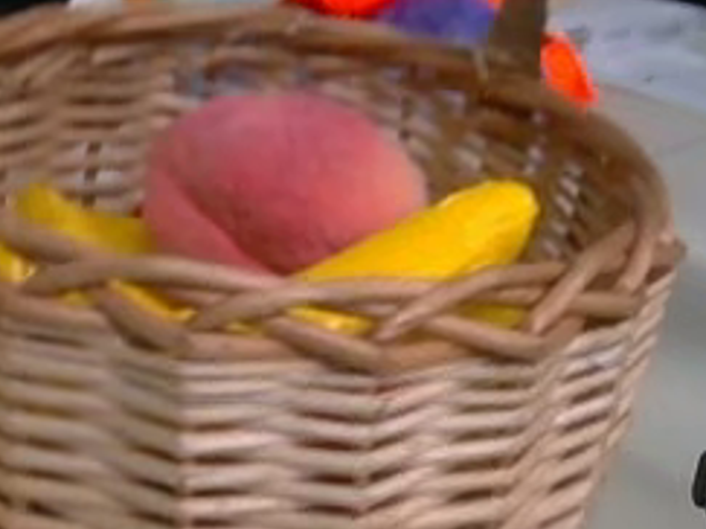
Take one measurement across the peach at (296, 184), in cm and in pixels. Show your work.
True size ≈ 6.7 cm
Endpoints: (146, 184), (425, 184)
Size in pixels = 425 - 146 = 279 px
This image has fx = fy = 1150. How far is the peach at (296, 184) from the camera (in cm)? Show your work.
Depth = focal length × true size / size in pixels = 1150 × 6.7 / 279 = 27.6 cm
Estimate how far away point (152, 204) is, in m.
0.284
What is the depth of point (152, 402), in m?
0.206
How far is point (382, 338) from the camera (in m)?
0.202
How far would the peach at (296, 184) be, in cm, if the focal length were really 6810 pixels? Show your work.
Depth = focal length × true size / size in pixels = 6810 × 6.7 / 279 = 163.5 cm
